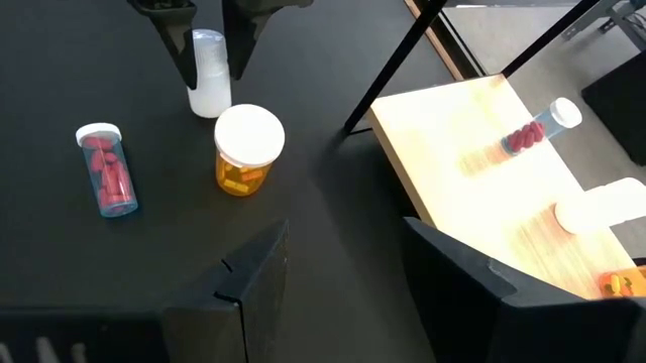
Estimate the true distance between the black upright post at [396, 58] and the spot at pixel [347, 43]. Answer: 15.6 cm.
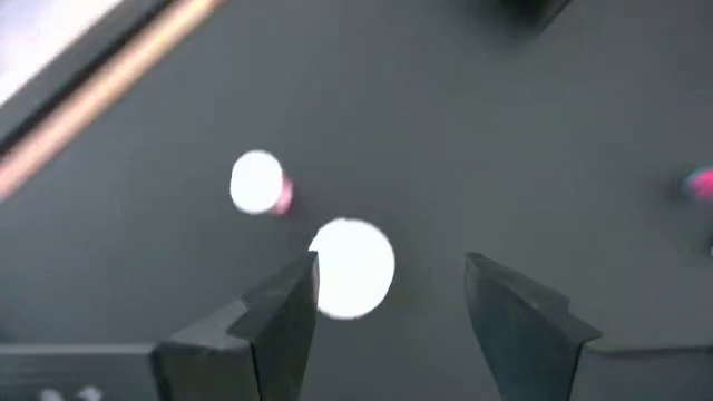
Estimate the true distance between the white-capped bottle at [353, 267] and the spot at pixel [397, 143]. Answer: 10.4 cm.
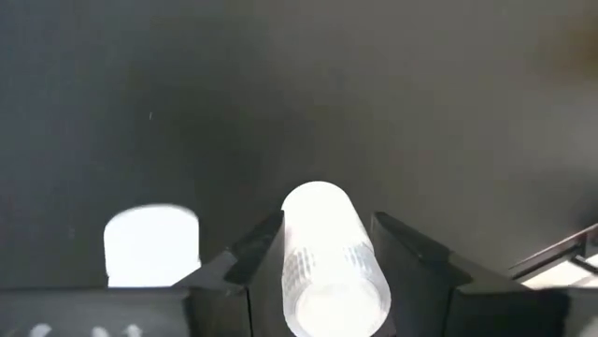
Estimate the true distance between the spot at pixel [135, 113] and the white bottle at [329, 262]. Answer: 9.2 cm.
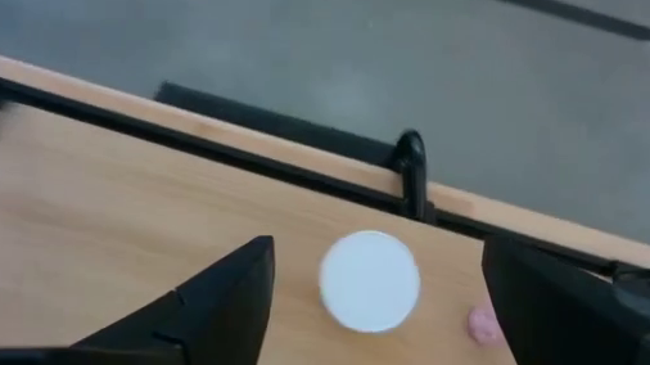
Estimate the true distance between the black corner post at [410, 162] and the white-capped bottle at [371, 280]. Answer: 12.6 cm.
